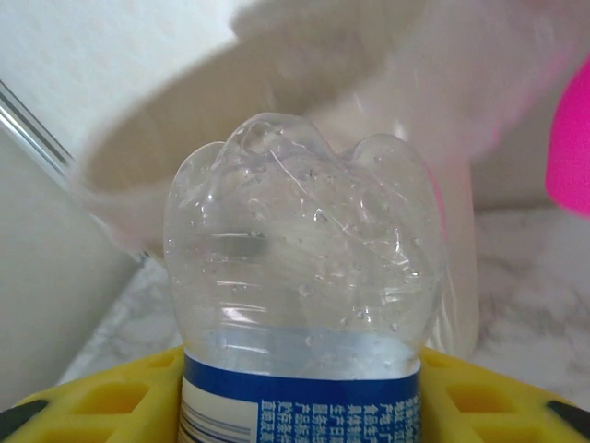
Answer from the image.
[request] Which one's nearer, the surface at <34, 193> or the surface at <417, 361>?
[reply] surface at <417, 361>
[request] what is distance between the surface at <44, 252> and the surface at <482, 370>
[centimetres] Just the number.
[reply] 74.3
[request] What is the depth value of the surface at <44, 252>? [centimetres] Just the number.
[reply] 64.0
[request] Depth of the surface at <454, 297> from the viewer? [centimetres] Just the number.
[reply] 25.9
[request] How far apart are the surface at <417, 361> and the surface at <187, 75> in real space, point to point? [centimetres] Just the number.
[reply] 33.3
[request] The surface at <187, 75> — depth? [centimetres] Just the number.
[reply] 33.3
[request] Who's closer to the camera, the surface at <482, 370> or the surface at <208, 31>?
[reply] surface at <482, 370>
